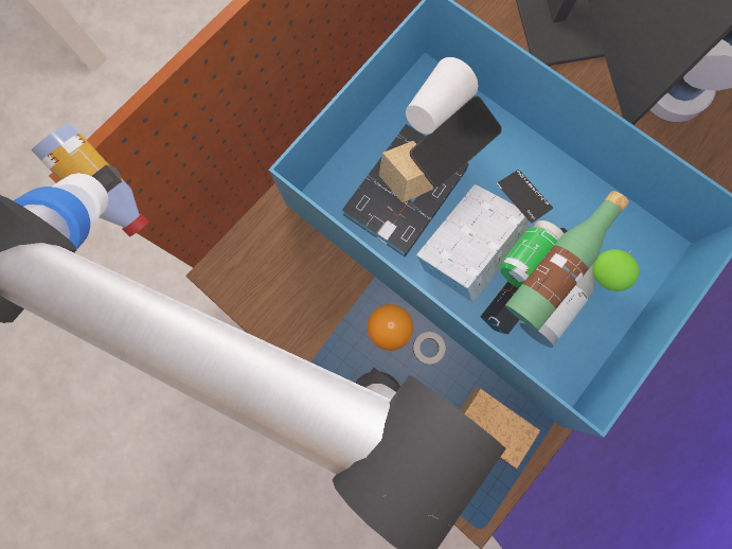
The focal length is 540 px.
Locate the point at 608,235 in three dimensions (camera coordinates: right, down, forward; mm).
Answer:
(426, -68, 953)

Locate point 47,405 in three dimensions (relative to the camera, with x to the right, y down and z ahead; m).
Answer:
(-0.963, 0.394, 1.649)

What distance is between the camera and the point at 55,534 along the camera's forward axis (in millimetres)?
1580

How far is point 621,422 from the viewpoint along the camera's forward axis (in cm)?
127.0

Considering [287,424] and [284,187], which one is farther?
[284,187]

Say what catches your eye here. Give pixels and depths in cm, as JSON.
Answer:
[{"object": "cup", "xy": [442, 94], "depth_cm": 82.0}, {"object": "jar", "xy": [530, 251], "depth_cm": 83.6}, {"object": "monitor", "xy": [641, 10], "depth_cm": 78.8}, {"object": "bottle", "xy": [565, 265], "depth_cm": 77.7}]

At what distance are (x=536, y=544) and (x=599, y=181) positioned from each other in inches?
30.85

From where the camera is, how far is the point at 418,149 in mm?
859

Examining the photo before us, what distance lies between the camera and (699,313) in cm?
133.9

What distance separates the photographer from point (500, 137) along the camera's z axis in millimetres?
990

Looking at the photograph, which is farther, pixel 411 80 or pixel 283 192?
pixel 411 80

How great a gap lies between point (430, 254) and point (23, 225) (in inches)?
24.08

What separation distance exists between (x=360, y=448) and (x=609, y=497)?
3.232 feet

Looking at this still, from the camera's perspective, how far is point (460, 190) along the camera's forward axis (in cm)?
97.2

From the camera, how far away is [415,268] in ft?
3.106

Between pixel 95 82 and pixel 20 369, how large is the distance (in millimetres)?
975

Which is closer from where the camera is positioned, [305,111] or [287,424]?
[287,424]

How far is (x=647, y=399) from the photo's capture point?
1.241 m
